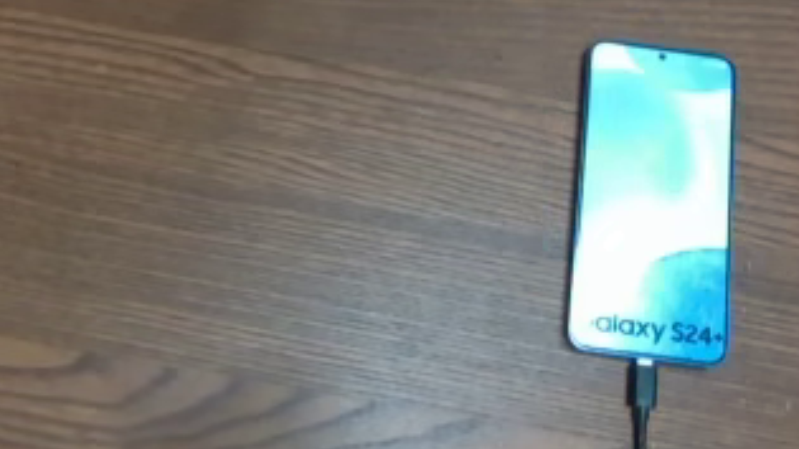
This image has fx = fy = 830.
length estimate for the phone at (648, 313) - 15.6cm.
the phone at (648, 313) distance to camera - 38.6cm.
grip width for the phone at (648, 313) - 7.4cm.
